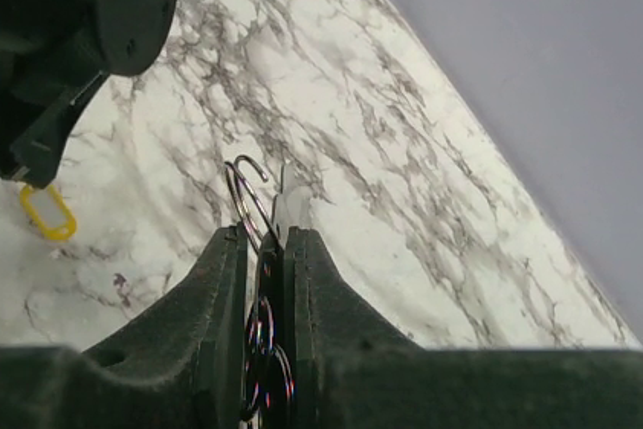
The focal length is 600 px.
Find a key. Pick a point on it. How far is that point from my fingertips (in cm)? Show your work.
Where the fingertips would meet: at (275, 243), depth ~ 14.9 cm
Key: at (46, 211), depth ~ 40.7 cm
Forward = object depth - fingertip depth = 40.7 - 14.9 = 25.8 cm
Right of the fingertips ~ -16.6 cm
Down from the fingertips ~ 1.2 cm
Total distance = sqrt(forward**2 + right**2 + down**2) = sqrt(25.8**2 + (-16.6)**2 + 1.2**2) = 30.7 cm
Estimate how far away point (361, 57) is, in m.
0.703
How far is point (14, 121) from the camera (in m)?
0.274
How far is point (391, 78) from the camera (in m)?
0.708
